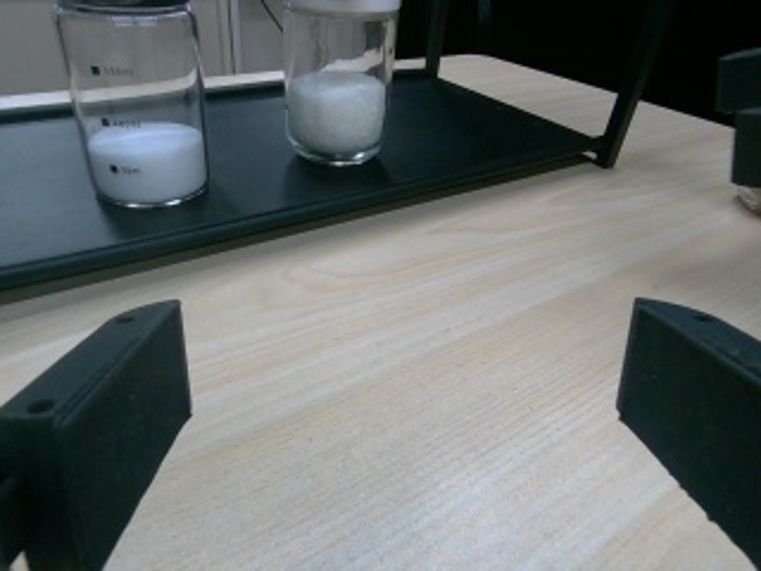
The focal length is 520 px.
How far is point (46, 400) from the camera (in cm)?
6.4
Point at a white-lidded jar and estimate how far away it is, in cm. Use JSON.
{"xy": [338, 29], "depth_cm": 24.8}
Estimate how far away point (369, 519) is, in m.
0.134
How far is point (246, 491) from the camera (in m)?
0.139
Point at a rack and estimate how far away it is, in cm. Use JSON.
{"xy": [5, 231], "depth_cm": 22.0}
